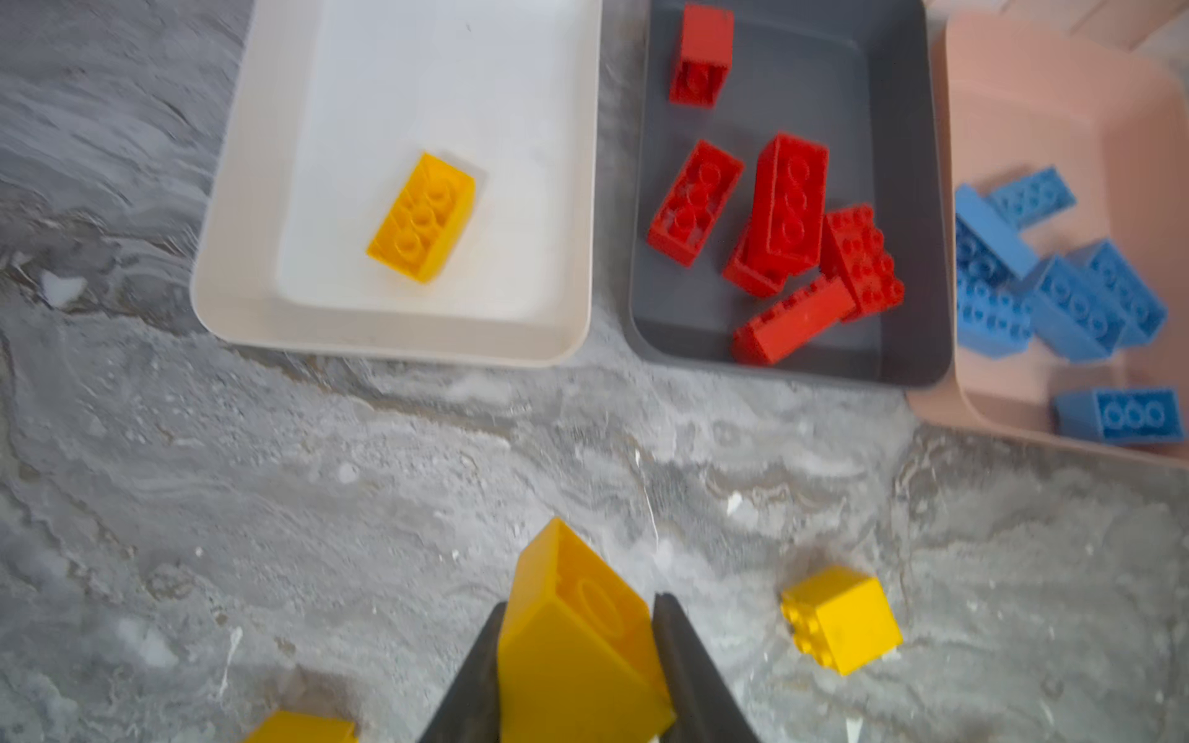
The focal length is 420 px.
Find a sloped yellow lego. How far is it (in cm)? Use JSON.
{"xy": [427, 218], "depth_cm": 23.5}
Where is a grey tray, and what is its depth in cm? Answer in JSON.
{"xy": [827, 78], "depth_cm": 30.5}
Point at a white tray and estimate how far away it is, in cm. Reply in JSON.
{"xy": [369, 81], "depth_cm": 26.3}
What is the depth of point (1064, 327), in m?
0.27
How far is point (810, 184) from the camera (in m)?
0.23
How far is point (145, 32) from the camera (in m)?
0.26
